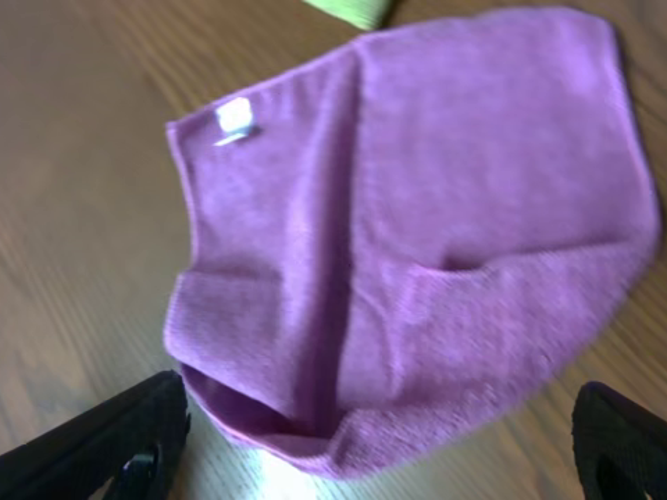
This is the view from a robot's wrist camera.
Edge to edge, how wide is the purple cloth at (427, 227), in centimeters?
27.3
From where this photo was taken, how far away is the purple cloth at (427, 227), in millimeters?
269
